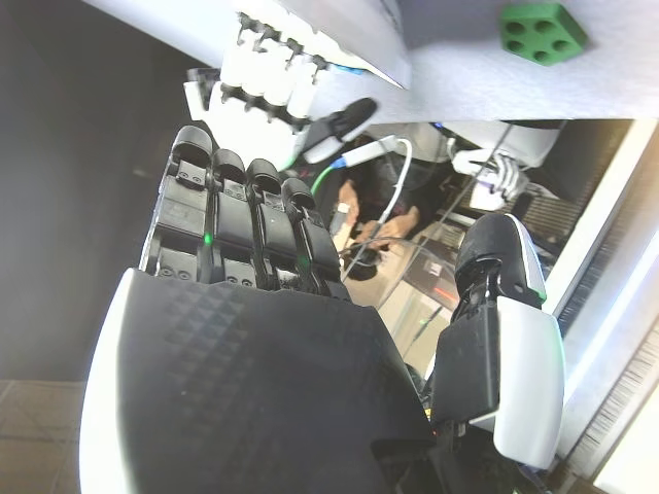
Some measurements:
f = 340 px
depth of the spot at pixel (608, 396) (centimeters) ... 40.5
the spot at pixel (598, 464) depth (centimeters) ... 39.4
distance from camera to the spot at pixel (630, 367) (centimeters) ... 39.8
the spot at pixel (625, 398) depth value (centimeters) ... 39.4
